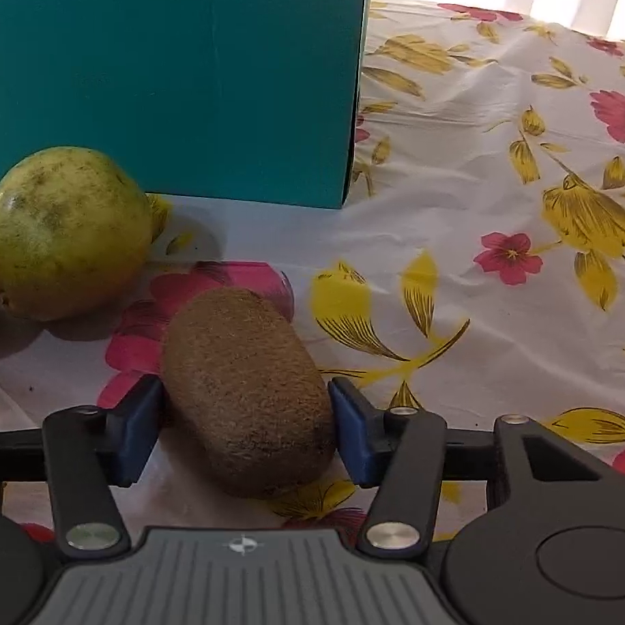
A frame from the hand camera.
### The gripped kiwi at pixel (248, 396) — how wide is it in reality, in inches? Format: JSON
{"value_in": 1.5}

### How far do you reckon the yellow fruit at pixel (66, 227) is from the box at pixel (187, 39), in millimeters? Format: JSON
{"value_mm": 81}

